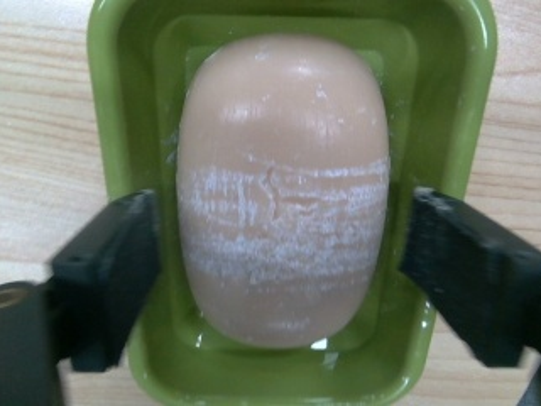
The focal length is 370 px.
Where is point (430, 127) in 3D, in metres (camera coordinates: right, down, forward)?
(0.039, -0.018, 0.090)

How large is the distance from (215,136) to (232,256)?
27mm

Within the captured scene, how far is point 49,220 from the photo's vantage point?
0.131 metres

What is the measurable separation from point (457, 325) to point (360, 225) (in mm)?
28

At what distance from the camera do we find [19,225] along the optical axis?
131mm

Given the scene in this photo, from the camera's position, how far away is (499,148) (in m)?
0.132

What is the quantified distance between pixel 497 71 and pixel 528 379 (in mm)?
125

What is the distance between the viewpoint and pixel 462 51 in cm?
9.1

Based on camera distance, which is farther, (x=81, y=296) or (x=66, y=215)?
(x=66, y=215)

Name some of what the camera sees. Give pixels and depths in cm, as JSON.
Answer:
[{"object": "soap bar", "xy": [284, 188], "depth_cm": 7.9}, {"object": "green soap dish", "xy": [114, 87], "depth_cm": 8.5}]

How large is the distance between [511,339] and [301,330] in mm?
44

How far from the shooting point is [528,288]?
65mm

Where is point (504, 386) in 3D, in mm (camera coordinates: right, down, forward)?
(98, 77, 155)

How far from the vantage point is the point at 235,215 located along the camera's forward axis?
0.081 metres

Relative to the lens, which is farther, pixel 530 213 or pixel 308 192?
pixel 530 213

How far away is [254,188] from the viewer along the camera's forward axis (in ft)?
0.260

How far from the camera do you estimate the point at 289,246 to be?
83 millimetres

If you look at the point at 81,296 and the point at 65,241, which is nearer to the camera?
the point at 81,296
